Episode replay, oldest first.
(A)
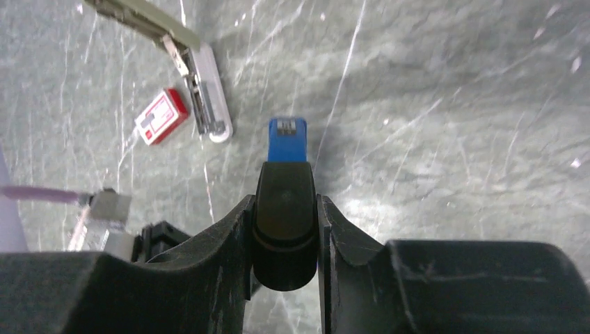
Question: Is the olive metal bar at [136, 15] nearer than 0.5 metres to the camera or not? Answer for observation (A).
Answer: Yes

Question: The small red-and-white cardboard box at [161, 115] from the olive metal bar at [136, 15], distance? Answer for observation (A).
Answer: 0.12 metres

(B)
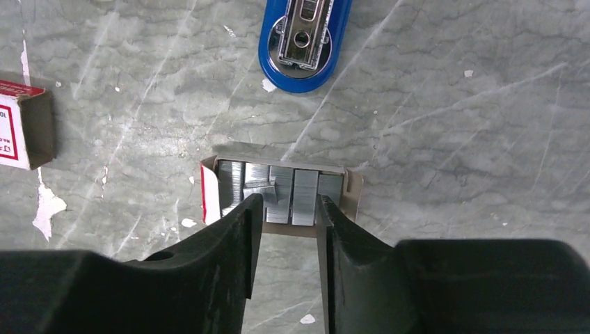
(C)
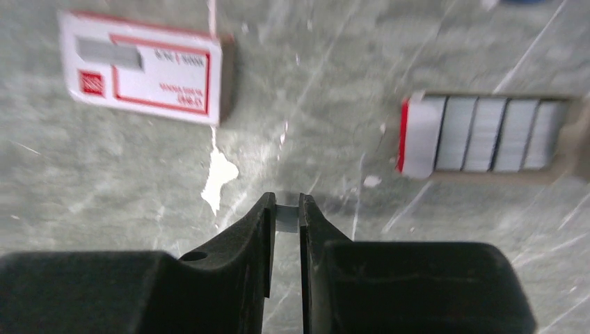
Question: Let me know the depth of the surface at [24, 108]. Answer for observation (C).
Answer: 0.16 metres

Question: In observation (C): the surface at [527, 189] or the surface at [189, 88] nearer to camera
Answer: The surface at [189, 88]

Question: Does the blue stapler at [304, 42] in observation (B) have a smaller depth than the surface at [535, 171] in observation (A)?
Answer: Yes

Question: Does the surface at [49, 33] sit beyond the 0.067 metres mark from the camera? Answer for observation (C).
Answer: Yes

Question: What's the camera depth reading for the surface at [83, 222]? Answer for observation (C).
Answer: 0.18 metres

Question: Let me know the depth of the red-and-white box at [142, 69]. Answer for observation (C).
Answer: 0.13 metres

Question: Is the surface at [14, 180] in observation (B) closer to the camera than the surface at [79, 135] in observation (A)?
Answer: Yes

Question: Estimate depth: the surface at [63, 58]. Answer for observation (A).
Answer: 0.44 metres

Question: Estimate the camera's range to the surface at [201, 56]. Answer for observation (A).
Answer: 0.31 metres

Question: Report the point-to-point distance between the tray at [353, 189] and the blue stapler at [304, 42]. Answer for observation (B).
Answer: 0.08 metres

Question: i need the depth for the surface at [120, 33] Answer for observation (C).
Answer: 0.12 metres

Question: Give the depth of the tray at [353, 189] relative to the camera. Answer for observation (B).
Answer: 0.16 metres

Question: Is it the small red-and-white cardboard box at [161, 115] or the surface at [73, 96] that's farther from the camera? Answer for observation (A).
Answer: The surface at [73, 96]

